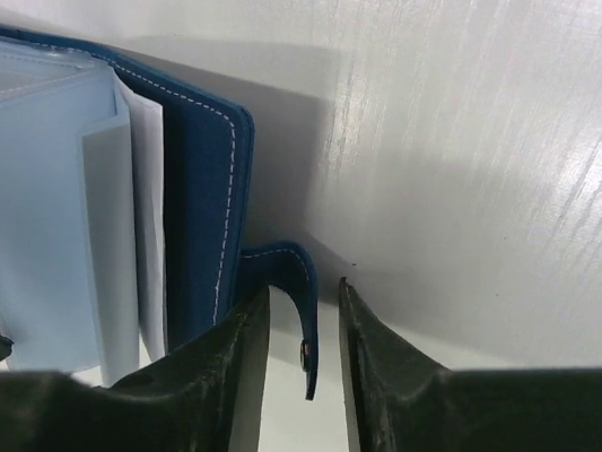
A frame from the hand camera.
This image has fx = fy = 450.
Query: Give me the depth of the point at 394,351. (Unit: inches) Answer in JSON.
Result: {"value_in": 3.5}
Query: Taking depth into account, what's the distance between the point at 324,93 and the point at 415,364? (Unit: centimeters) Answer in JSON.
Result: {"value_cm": 7.5}
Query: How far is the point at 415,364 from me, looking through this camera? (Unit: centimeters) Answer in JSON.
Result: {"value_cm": 8.0}
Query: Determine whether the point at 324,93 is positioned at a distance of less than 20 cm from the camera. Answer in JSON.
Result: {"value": true}
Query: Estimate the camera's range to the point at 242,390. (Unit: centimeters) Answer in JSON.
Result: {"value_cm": 9.2}
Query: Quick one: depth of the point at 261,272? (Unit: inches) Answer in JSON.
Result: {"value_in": 5.8}
